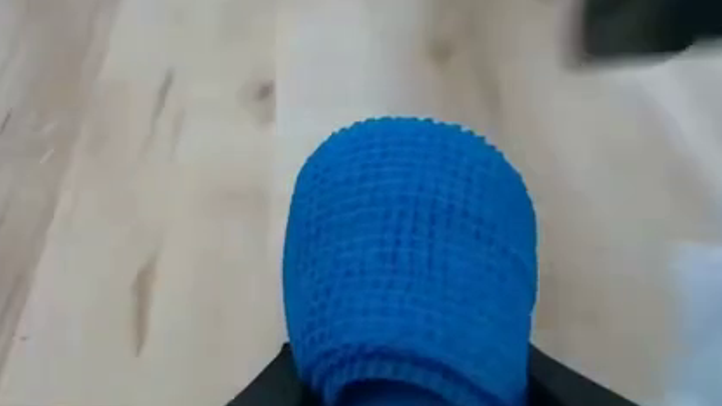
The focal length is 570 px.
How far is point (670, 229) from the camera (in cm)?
27.1
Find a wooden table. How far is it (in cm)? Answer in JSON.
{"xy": [65, 229], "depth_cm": 22.2}
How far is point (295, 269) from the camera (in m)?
0.087
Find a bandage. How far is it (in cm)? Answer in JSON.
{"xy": [410, 290], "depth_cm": 7.6}
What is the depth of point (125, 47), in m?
0.294
